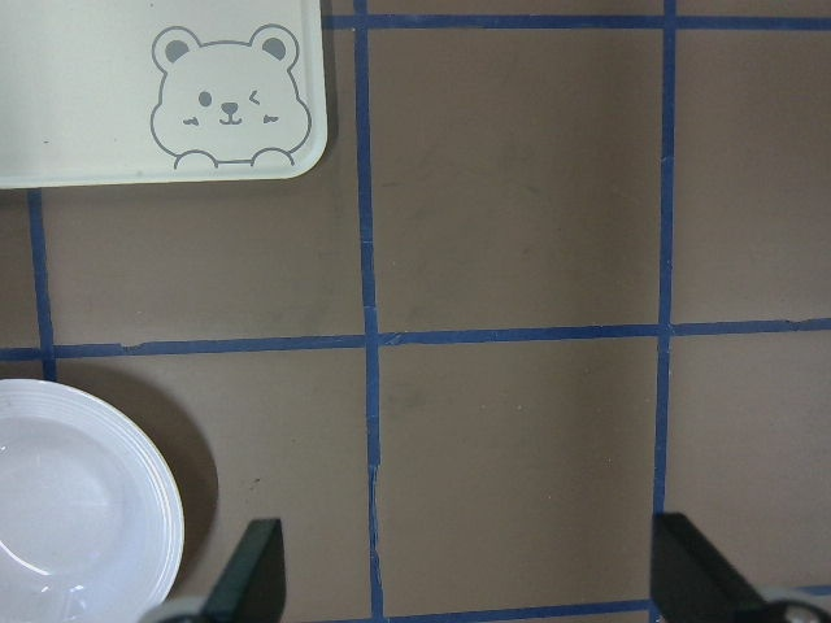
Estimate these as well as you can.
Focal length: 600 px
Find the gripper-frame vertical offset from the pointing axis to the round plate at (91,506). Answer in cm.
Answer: 12.9cm down
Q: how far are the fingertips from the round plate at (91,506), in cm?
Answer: 42.1cm
